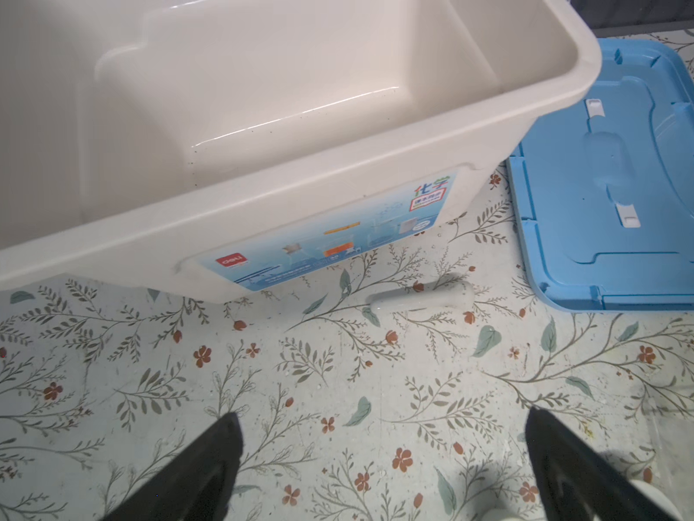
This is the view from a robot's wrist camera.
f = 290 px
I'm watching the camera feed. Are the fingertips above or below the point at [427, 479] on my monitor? In the shot, the fingertips are above the point at [427, 479].
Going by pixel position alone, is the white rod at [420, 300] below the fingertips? No.
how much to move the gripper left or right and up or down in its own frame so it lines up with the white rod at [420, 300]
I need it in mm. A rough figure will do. Move 35 millimeters right and 64 millimeters down.
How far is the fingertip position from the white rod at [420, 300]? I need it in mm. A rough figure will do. Around 180 millimeters, I'd say.
